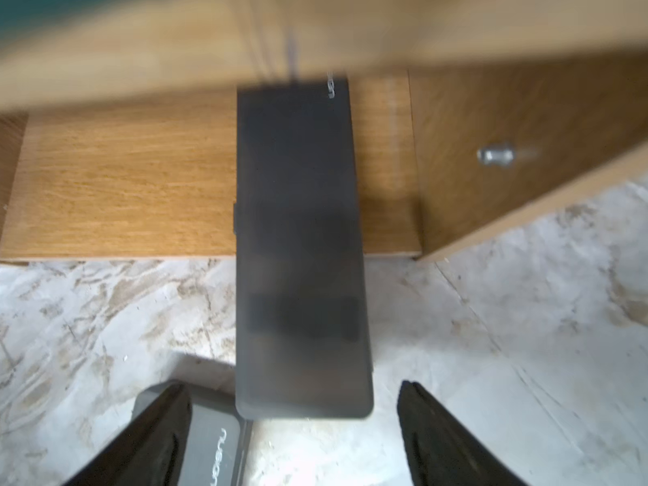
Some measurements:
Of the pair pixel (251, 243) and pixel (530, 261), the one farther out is pixel (530, 261).
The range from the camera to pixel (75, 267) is 195 millimeters.
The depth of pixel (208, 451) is 145 millimeters.
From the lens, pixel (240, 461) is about 145 millimeters away.
